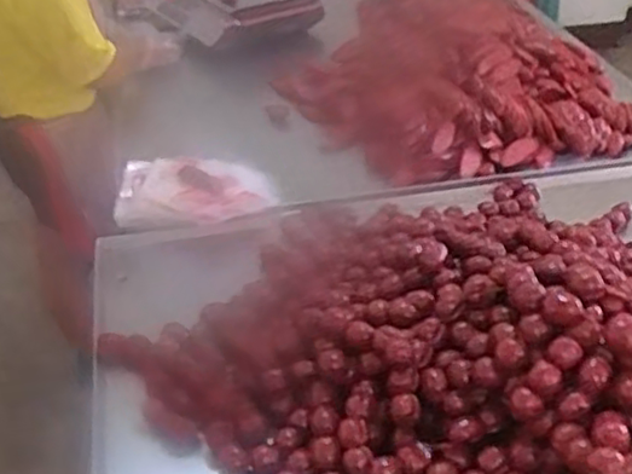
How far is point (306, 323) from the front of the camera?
95.3 cm

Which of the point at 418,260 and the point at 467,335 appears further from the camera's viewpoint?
the point at 418,260

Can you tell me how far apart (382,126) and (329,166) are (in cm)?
12.2

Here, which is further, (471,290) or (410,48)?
(410,48)

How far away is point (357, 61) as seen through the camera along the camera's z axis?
1639 mm

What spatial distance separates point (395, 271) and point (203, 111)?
2.512 feet

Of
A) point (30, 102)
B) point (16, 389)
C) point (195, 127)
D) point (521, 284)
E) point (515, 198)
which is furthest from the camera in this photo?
point (16, 389)

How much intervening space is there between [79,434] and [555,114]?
1.407 m

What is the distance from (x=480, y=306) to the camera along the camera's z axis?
35.36 inches

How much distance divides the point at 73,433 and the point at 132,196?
0.996 m

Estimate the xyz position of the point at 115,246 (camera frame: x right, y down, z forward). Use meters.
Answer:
(-0.311, 0.014, 1.212)

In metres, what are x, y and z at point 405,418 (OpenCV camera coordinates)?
(0.095, 0.192, 0.820)

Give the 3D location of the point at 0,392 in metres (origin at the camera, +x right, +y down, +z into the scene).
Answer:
(-0.830, 0.409, 2.067)

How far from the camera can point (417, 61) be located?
1523 mm

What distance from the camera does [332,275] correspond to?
1.057m

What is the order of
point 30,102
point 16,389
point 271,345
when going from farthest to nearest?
point 16,389, point 30,102, point 271,345

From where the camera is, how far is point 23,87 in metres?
1.444

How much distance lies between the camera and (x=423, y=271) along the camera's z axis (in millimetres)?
989

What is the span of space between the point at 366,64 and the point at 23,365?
1234 millimetres

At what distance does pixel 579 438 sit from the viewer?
2.448 ft

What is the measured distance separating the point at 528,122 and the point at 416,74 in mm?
242

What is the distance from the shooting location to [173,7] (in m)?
1.773

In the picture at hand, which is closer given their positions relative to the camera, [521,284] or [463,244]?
[521,284]
